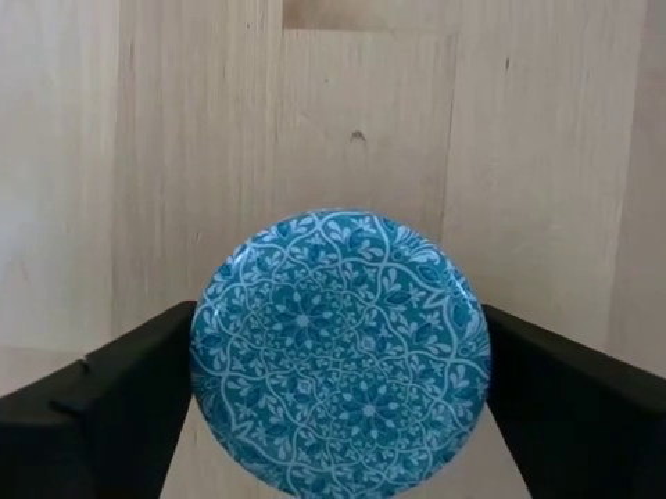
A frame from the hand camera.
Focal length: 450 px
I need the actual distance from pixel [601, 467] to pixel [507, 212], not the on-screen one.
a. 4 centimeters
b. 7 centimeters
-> b
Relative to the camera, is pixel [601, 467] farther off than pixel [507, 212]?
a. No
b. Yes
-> a
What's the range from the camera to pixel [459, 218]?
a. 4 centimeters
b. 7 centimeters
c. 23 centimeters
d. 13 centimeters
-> d
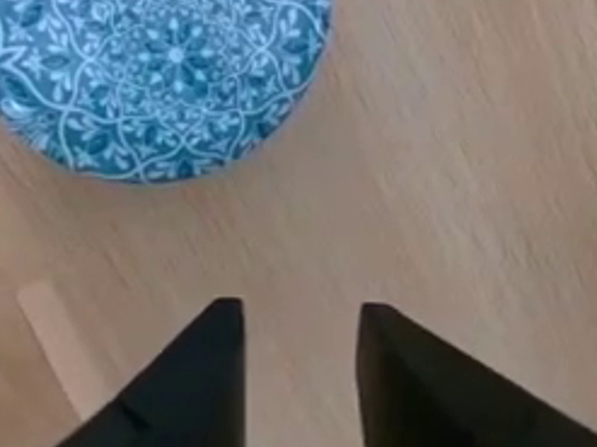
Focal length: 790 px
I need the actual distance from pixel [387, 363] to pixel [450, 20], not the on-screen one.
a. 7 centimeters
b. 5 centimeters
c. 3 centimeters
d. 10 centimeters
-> d
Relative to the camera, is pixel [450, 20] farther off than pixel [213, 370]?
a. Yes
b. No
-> a
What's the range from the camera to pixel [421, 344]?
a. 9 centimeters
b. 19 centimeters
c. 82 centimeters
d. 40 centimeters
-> a
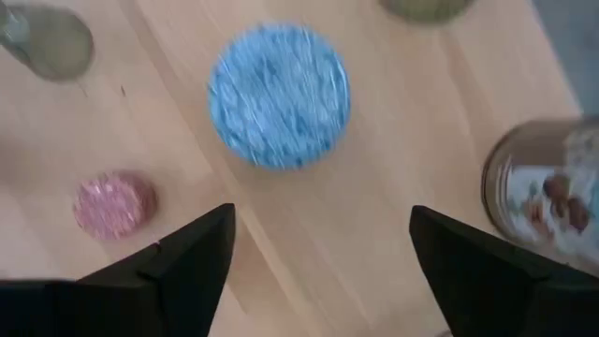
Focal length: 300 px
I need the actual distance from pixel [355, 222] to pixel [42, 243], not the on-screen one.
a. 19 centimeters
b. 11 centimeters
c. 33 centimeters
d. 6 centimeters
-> c
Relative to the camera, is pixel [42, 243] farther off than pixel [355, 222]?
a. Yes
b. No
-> a
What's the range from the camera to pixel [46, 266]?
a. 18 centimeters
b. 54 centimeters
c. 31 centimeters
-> c
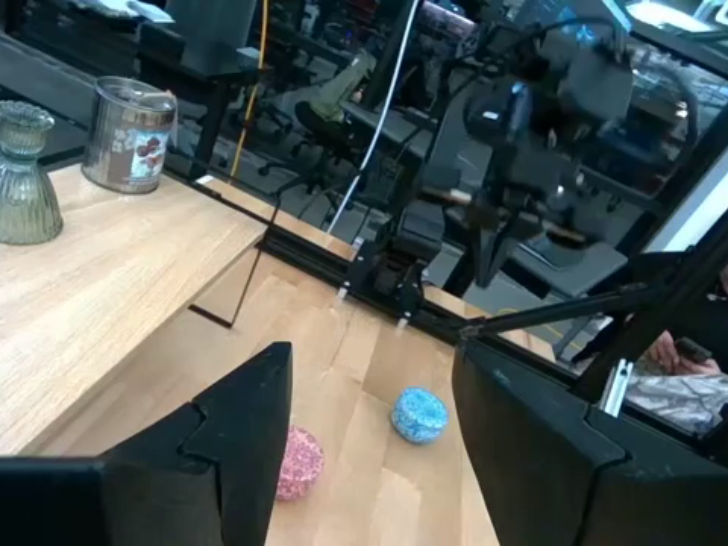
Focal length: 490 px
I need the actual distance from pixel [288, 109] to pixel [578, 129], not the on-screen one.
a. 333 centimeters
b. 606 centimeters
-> a
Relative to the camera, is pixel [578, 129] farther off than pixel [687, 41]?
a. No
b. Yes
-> a
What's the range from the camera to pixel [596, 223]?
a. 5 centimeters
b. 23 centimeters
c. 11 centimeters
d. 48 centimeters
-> d
